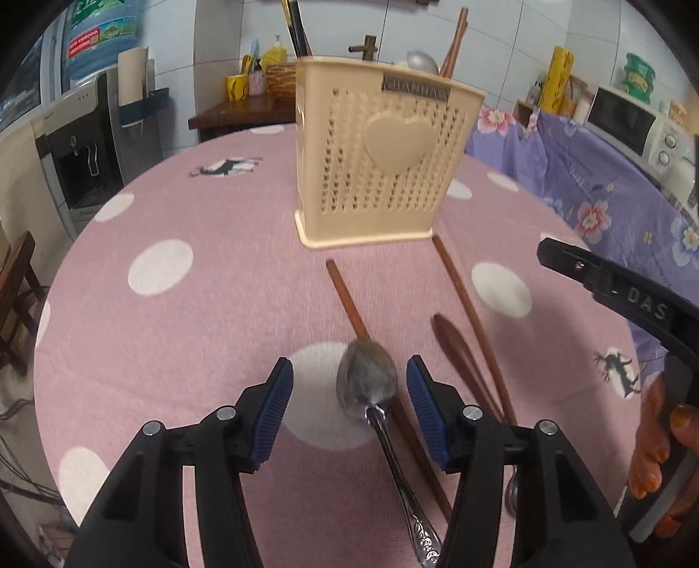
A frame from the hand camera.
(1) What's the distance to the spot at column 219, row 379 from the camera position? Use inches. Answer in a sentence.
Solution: The depth of the spot at column 219, row 379 is 5.8 inches.
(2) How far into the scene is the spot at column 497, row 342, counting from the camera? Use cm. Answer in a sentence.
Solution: The range from the camera to the spot at column 497, row 342 is 18.9 centimetres.
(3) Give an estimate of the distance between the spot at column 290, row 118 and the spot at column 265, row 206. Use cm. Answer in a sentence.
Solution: The distance of the spot at column 290, row 118 from the spot at column 265, row 206 is about 54.4 centimetres.
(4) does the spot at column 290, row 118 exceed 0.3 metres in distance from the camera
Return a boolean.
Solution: True
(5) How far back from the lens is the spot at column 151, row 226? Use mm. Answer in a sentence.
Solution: Along the camera's viewing axis, the spot at column 151, row 226 is 235 millimetres out.
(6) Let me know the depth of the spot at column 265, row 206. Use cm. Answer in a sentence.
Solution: The camera sees the spot at column 265, row 206 at a depth of 27.3 centimetres.
